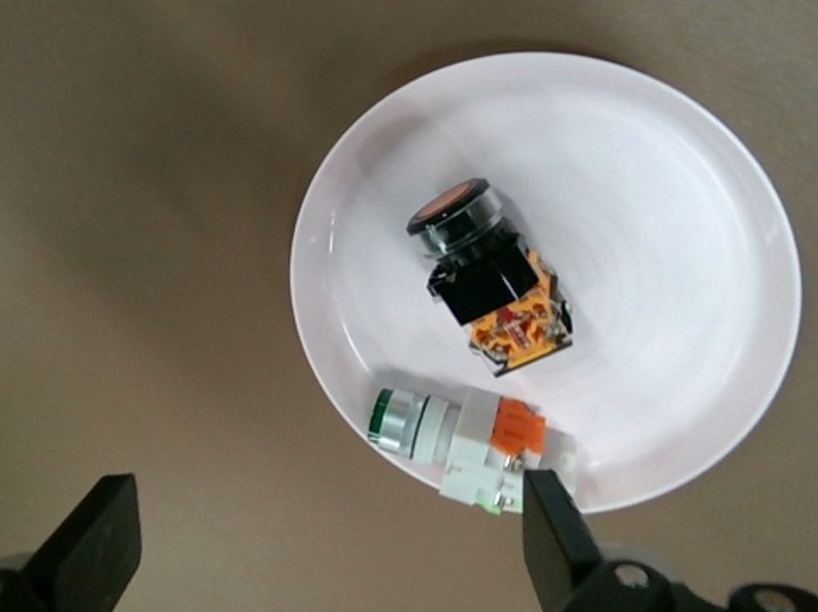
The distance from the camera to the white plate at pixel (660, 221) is twenty-three centimetres.
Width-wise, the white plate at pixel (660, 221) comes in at eighteen centimetres.
